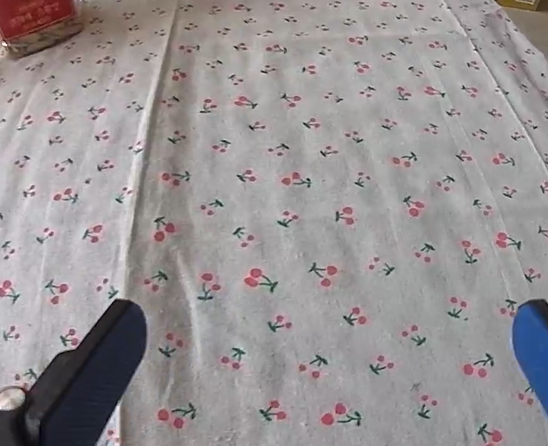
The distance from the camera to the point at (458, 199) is 27 cm.
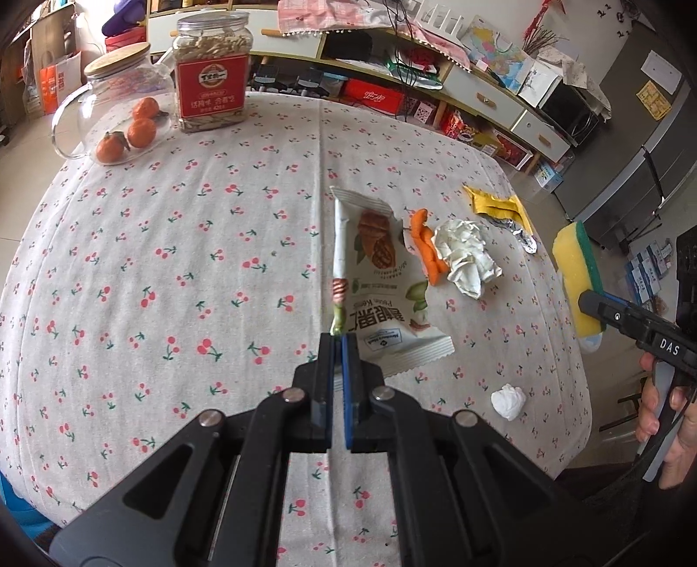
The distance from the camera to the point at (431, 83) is 88 cm.
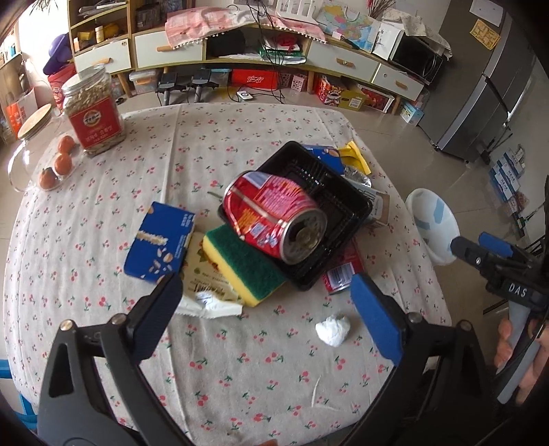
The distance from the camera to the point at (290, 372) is 18 cm.
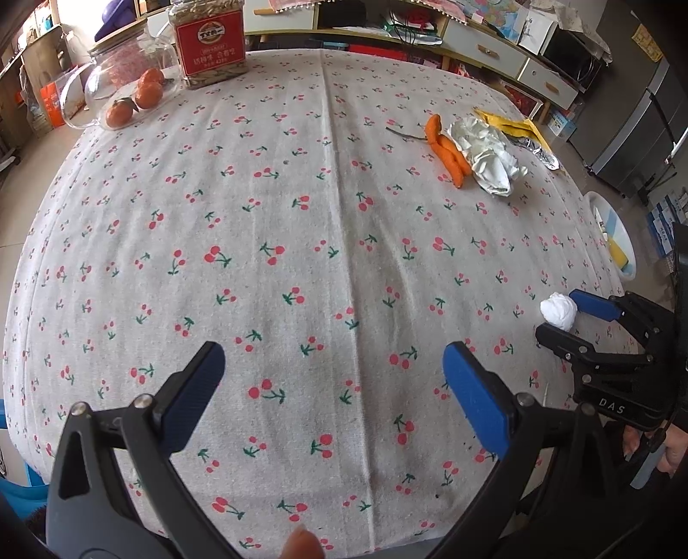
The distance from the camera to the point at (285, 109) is 23 cm.
